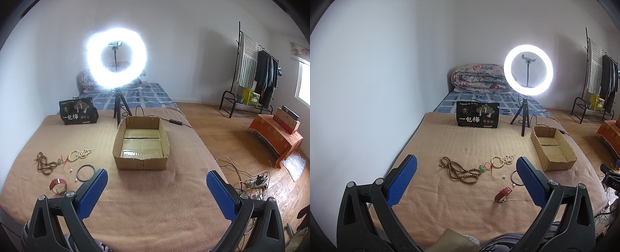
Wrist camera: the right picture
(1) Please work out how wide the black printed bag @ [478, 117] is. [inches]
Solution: 5.4 in
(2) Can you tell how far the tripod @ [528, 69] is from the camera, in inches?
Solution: 19.3 in
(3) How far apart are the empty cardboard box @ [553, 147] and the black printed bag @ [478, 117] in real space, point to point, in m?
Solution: 0.447 m
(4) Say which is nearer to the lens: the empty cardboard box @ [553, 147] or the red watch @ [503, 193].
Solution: The red watch
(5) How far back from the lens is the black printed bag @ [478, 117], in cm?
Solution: 65.5 cm
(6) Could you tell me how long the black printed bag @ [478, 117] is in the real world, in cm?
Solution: 23.8 cm
